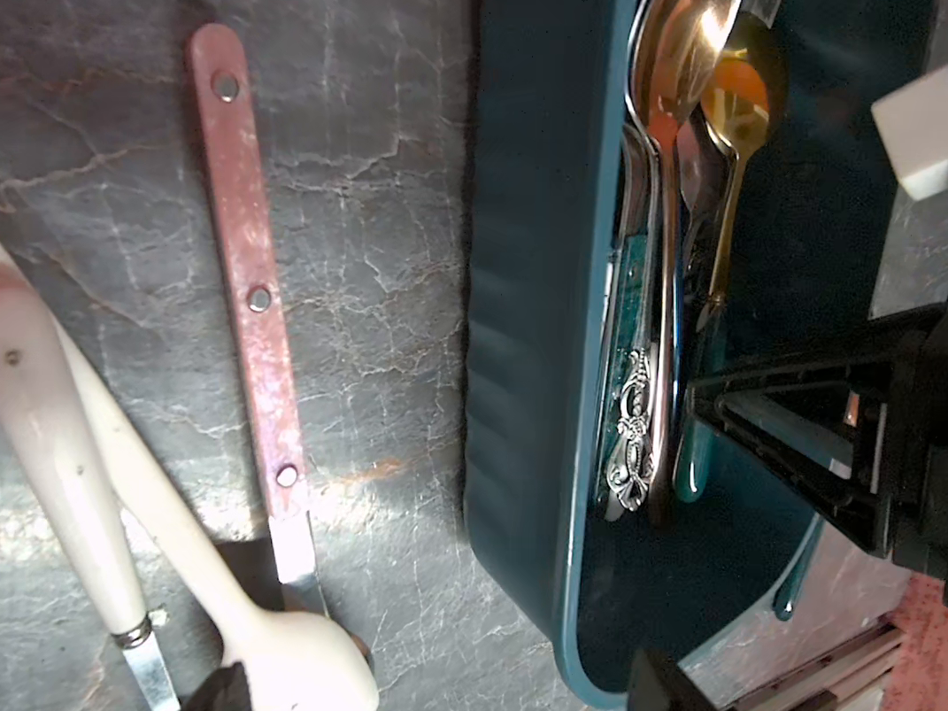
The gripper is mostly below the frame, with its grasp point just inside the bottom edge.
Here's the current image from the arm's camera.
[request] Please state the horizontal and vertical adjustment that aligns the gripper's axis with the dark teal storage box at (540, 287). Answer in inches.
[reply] 1.0 in right, 1.3 in up.
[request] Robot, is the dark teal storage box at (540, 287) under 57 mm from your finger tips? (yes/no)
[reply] No.
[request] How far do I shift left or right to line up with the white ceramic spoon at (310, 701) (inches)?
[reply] 1.5 in left.
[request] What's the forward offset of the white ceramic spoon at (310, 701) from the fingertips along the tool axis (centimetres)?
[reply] 4.6 cm.
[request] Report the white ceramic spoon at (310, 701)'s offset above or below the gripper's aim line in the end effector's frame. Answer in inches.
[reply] 2.7 in down.
